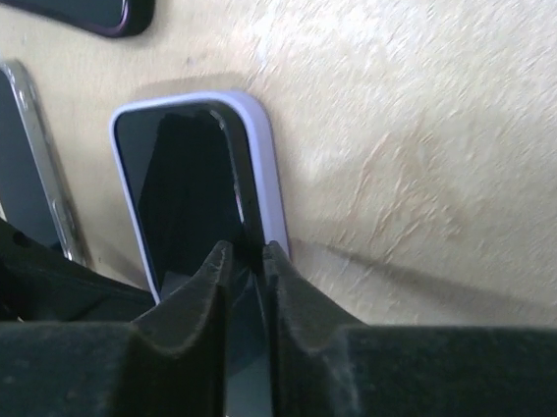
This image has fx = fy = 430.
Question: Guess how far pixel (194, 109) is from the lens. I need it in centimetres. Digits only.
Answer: 14.5

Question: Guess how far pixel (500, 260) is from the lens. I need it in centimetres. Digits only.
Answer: 12.2

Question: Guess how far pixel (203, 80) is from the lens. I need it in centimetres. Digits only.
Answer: 15.6

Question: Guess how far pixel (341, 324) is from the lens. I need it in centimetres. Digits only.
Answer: 7.9

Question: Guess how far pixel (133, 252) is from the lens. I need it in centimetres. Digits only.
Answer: 22.6

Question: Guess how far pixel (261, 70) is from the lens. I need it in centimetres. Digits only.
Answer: 14.1

